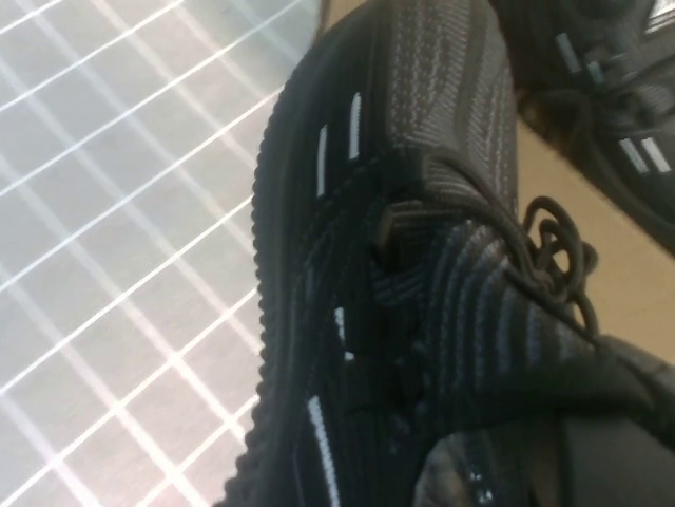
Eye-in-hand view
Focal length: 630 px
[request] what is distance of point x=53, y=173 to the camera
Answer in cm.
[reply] I'd estimate 39 cm.
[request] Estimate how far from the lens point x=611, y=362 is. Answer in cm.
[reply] It's about 10 cm away.
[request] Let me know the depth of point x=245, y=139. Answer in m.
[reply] The camera is 0.42 m from point x=245, y=139.
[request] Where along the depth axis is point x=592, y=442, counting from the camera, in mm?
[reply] I'd say 86 mm.
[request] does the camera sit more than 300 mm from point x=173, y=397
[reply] Yes
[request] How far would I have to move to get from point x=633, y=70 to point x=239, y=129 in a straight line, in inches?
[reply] The distance is about 10 in.
